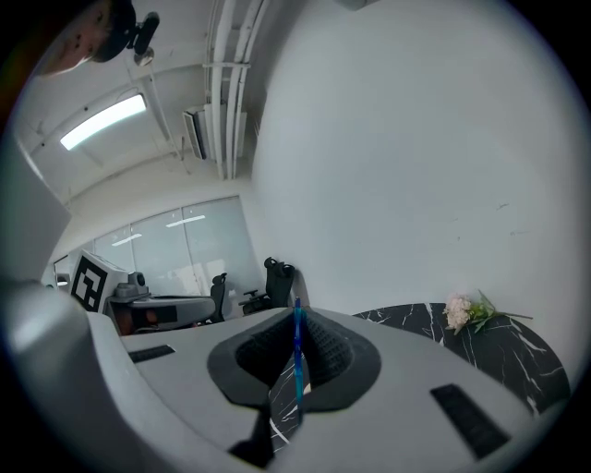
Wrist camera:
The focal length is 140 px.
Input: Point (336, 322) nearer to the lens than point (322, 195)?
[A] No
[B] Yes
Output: B
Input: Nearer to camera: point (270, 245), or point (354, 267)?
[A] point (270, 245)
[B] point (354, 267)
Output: B
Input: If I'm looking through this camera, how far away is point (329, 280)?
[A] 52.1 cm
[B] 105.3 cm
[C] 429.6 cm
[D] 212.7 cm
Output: B
